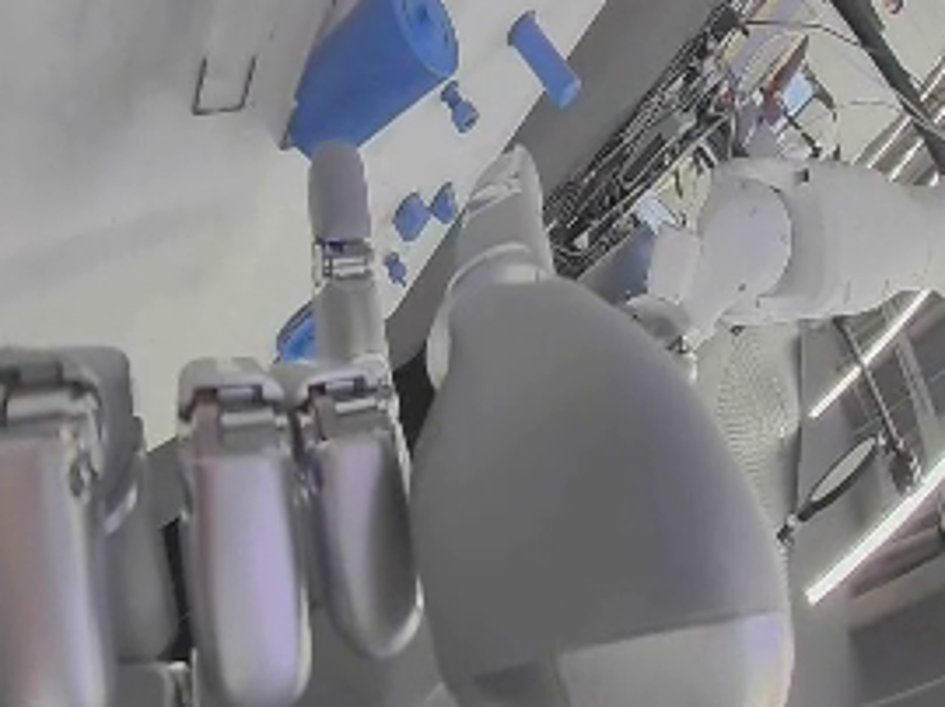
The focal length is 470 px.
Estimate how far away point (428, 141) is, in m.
0.269
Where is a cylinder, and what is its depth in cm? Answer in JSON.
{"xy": [397, 43], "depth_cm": 13.3}
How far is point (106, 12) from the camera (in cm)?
9.7
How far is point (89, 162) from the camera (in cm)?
12.5
